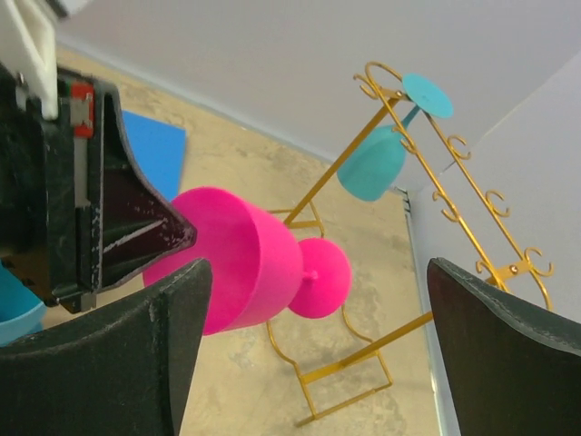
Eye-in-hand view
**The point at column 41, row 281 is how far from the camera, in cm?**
Its depth is about 16.9 centimeters.

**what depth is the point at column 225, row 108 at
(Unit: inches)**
About 31.2 inches.

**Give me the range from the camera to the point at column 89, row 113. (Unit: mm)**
I'd say 161 millimeters.

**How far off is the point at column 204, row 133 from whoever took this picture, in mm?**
That's 746 millimeters.

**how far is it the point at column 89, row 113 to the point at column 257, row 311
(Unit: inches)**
Close to 5.2 inches.

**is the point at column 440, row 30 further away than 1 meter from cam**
No.

